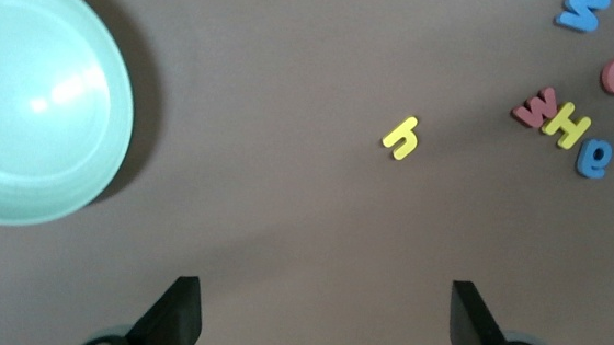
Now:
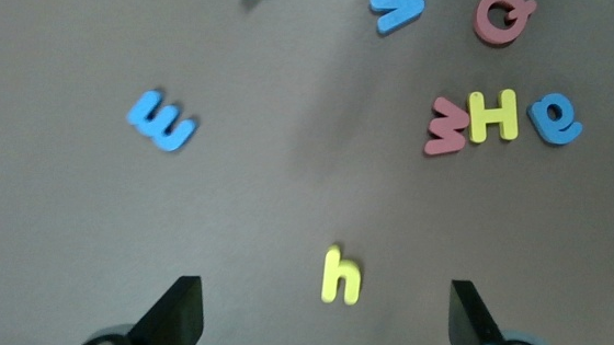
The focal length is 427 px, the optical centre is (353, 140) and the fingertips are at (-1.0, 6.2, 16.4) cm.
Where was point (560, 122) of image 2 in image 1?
[596, 162]
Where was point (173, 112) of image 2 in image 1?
out of view
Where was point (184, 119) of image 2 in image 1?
out of view
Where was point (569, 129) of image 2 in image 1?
[596, 170]
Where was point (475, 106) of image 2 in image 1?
[564, 111]
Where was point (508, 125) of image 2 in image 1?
[570, 138]
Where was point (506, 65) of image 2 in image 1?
[599, 104]
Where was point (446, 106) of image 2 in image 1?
[550, 97]
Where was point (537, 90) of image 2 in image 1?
[601, 133]
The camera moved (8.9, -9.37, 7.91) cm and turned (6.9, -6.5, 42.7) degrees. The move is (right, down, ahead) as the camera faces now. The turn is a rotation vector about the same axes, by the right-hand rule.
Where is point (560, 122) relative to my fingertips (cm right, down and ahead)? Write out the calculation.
Match in image 1: (596, 162)
Lens distortion: small
Corrected for the turn = (596, 162) rotated by (-6.9, 6.5, -42.7) degrees = (622, 13)
Shift in y = 13 - 122 = -109 px
Pixels from centre = 13 - 140 = -127 px
Depth = (focal length * move down - pixels from centre * move ahead) / shift = (427 * (-9.37) - (-127) * 7.91) / (-109) = (-4000.99 - (-1004.57)) / (-109) = -2996.42 / (-109) = 27.5 cm
Right of the camera ~ 13.5 cm
Down from the camera ~ -1.2 cm
Offset = (right, down, depth) - fingertips = (13.5, -1.2, 27.5) - (-1.0, 6.2, 16.4) = (14.5, -7.4, 11.1) cm
Would closing now pinch that exact spot? no
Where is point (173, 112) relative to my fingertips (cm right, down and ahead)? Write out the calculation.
Match in image 1: out of view, so can't triangulate
Depth ~ 26.1 cm
Right of the camera = (x - centre x) * depth / focal length = (173 - 353) * 26.1 / 427 = -11.0 cm
Down from the camera = (y - centre y) * depth / focal length = (112 - 140) * 26.1 / 427 = -1.7 cm
Offset = (right, down, depth) - fingertips = (-11.0, -1.7, 26.1) - (-1.0, 6.2, 16.4) = (-10.0, -7.9, 9.7) cm
Would closing now pinch that exact spot? no
